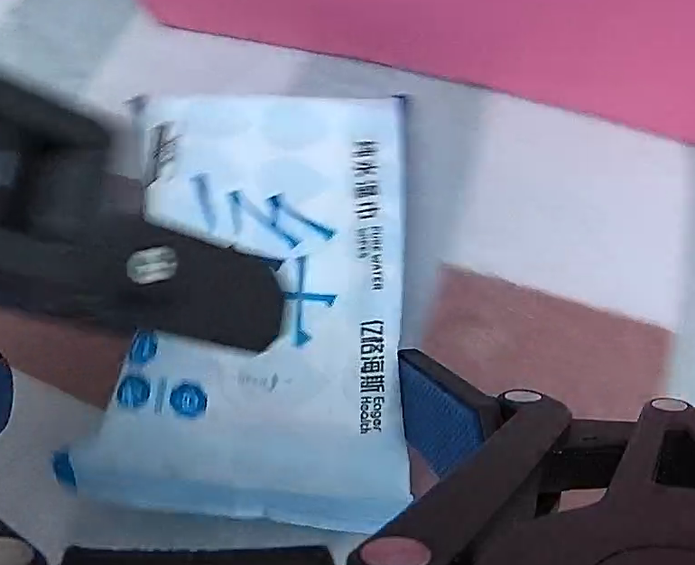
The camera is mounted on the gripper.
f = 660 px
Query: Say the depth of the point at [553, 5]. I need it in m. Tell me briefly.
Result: About 0.177 m from the camera.
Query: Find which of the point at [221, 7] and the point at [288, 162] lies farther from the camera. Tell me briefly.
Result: Probably the point at [221, 7].
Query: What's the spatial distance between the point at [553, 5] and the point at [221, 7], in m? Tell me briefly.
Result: approx 0.115 m
